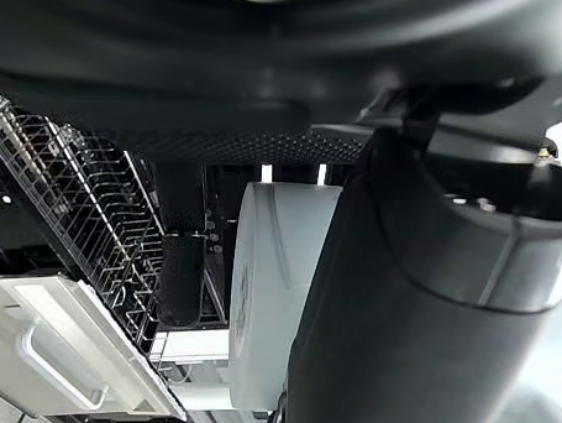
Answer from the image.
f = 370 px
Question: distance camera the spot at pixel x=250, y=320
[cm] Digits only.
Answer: 11.0

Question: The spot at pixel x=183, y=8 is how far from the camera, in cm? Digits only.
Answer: 4.8

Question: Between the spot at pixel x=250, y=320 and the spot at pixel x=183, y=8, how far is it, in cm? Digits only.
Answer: 8.4

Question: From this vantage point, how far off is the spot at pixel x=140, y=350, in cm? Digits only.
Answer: 45.6

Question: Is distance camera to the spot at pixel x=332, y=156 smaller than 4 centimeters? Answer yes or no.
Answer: no

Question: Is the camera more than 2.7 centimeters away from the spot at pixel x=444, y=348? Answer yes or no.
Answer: yes

